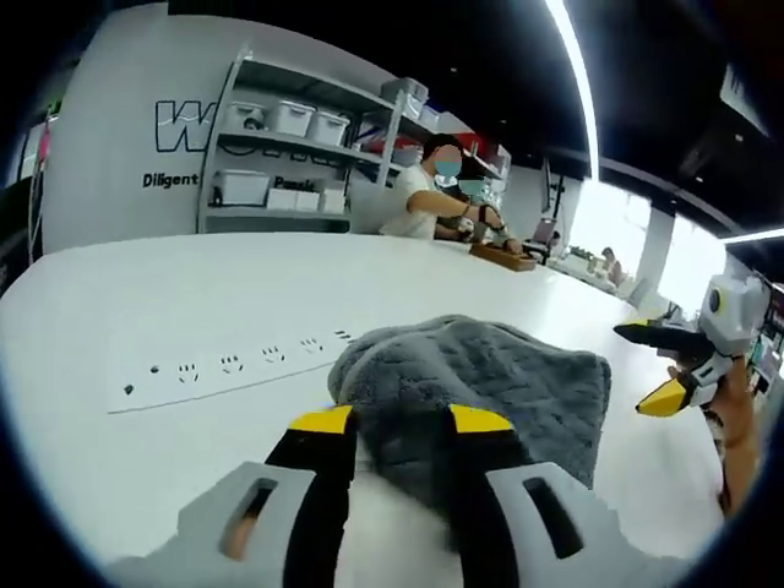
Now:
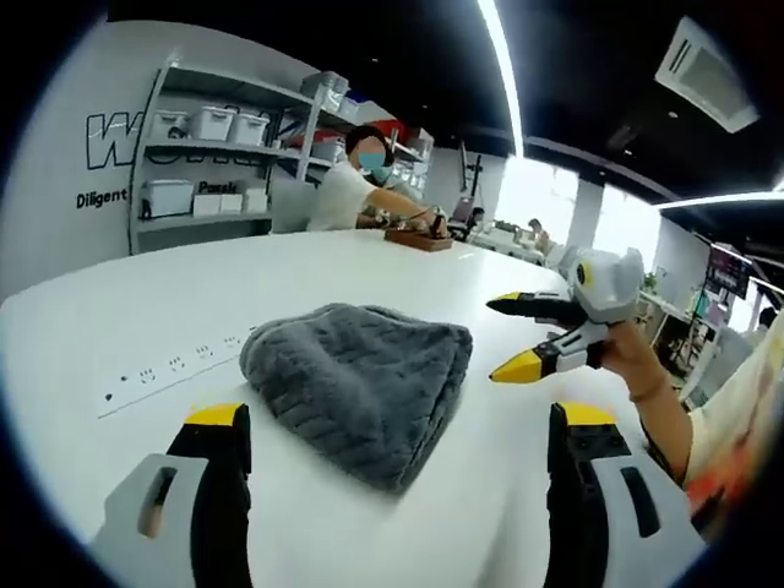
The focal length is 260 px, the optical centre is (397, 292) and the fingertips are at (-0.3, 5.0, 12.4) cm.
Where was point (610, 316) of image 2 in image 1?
[734, 349]
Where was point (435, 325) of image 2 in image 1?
[577, 353]
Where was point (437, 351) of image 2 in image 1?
[592, 387]
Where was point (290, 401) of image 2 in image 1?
[415, 448]
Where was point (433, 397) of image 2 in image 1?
[595, 446]
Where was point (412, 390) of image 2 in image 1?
[575, 438]
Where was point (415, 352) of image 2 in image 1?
[561, 386]
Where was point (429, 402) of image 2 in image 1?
[593, 453]
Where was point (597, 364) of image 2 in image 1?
[709, 403]
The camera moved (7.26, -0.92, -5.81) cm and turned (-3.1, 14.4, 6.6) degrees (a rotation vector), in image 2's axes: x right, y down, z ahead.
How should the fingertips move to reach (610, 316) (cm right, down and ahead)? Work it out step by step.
Same point in image 1: (734, 349)
Lens distortion: too large to triangulate
Estimated depth ≈ 19.0 cm
Right of the camera ≈ 20.9 cm
Down from the camera ≈ 2.4 cm
From the fingertips = (right, down, depth) - fingertips = (20.9, 2.4, 19.0) - (-0.3, 5.0, 12.4) = (21.2, -2.6, 6.6) cm
If I closed now, would that point be between the fingertips? no
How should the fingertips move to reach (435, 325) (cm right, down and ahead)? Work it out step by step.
Same point in image 1: (577, 353)
Lens distortion: too large to triangulate
Estimated depth ≈ 27.8 cm
Right of the camera = (x - centre x) * depth / focal length = (435 - 397) * 27.8 / 260 = 4.1 cm
Down from the camera = (y - centre y) * depth / focal length = (325 - 292) * 27.8 / 260 = 3.5 cm
From the fingertips = (right, down, depth) - fingertips = (4.1, 3.5, 27.8) - (-0.3, 5.0, 12.4) = (4.4, -1.5, 15.4) cm
If I closed now, would that point be between the fingertips? no
